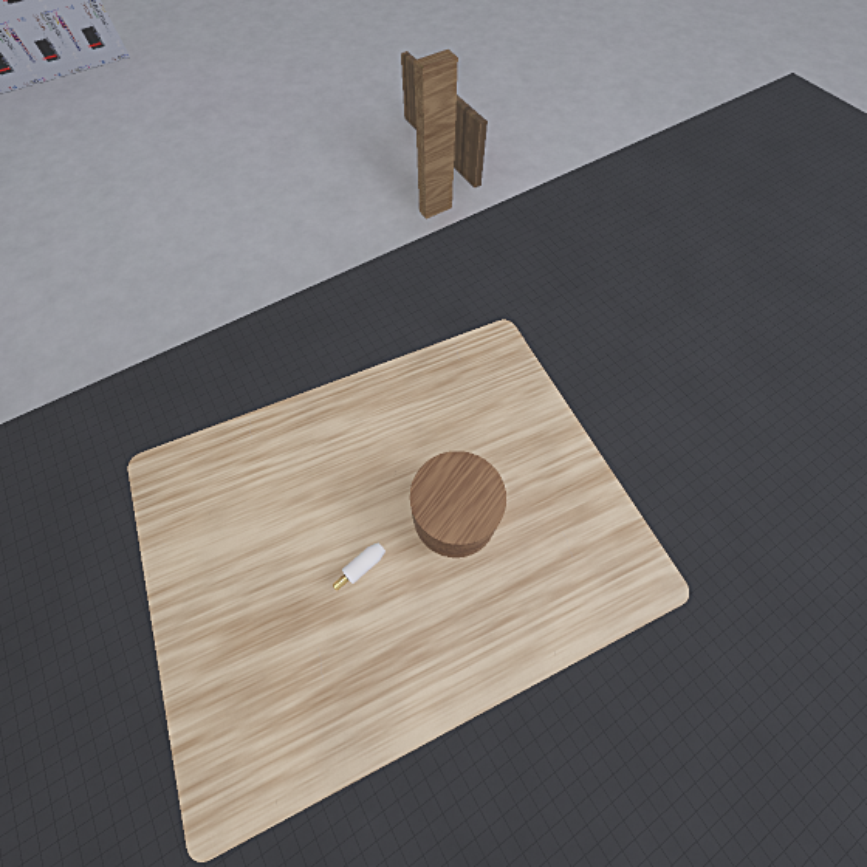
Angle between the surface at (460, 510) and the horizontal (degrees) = 0
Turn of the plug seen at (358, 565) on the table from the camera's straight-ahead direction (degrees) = 49
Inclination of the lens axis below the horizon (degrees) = 65
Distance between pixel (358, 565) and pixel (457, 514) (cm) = 8
